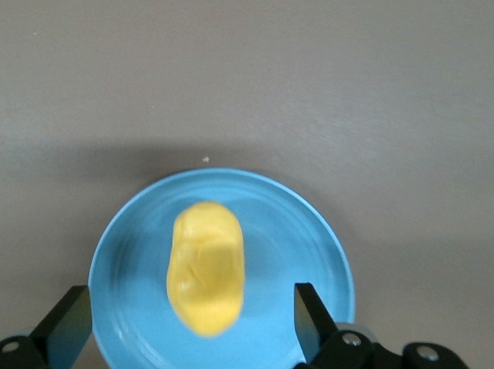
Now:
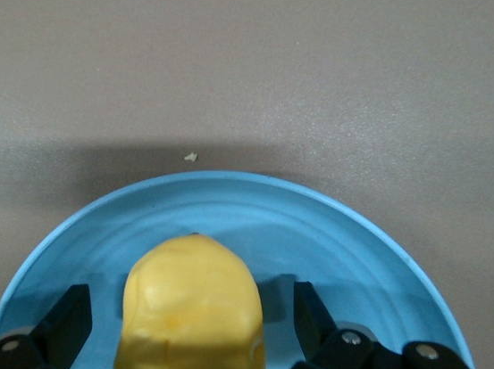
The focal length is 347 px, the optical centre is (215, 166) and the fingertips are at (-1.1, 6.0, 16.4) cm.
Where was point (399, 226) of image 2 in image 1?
[327, 206]
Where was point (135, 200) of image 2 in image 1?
[174, 184]
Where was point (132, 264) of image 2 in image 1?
[175, 216]
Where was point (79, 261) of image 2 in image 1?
[142, 217]
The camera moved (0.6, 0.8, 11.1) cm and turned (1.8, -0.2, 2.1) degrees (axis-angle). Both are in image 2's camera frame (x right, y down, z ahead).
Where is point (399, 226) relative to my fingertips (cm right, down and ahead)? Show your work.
Same point in image 1: (327, 206)
Lens distortion: small
Corrected for the turn = (327, 206) rotated by (-1.8, 0.2, -2.1) degrees = (330, 213)
Disparity in x = 330 - 399 = -69 px
Pixels from centre = 330 - 215 = 115 px
Depth = (focal length * move right - pixels from centre * move ahead) / disparity = (347 * 0.6 - 115 * 11.1) / (-69) = (208.2 - 1276.5) / (-69) = -1068.3 / (-69) = 15.5 cm
Right of the camera = (x - centre x) * depth / focal length = (399 - 215) * 15.5 / 347 = 8.2 cm
Down from the camera = (y - centre y) * depth / focal length = (226 - 166) * 15.5 / 347 = 2.7 cm
From the fingertips = (right, down, depth) - fingertips = (8.2, 2.7, 15.5) - (-1.1, 6.0, 16.4) = (9.3, -3.3, -0.9) cm
Between the fingers? no
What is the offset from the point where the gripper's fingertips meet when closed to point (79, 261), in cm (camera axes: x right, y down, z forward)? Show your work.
Same point in image 1: (142, 217)
Lens distortion: small
Corrected for the turn = (142, 217) rotated by (-1.8, 0.2, -2.1) degrees = (145, 231)
Disparity in x = 145 - 79 = 66 px
Pixels from centre = 145 - 215 = -70 px
Depth = (focal length * move right - pixels from centre * move ahead) / disparity = (347 * 0.6 - (-70) * 11.1) / 66 = (208.2 - (-777)) / 66 = 985.2 / 66 = 14.9 cm
Right of the camera = (x - centre x) * depth / focal length = (79 - 215) * 14.9 / 347 = -5.8 cm
Down from the camera = (y - centre y) * depth / focal length = (261 - 166) * 14.9 / 347 = 4.1 cm
From the fingertips = (right, down, depth) - fingertips = (-5.8, 4.1, 14.9) - (-1.1, 6.0, 16.4) = (-4.7, -1.9, -1.5) cm
Between the fingers? no
